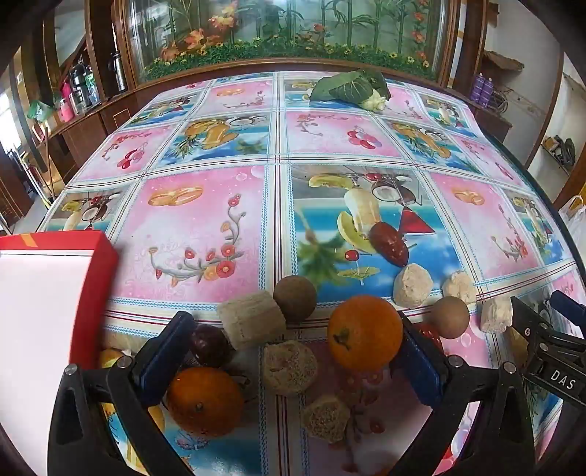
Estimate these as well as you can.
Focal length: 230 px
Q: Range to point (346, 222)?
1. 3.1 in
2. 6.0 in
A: 2
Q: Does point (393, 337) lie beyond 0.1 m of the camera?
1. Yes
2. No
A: 2
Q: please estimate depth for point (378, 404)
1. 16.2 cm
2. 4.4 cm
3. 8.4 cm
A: 3
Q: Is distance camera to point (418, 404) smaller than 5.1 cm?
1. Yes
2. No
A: 2
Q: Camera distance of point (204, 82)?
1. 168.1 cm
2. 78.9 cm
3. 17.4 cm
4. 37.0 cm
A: 4
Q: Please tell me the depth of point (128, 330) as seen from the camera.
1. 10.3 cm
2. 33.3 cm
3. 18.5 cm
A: 1
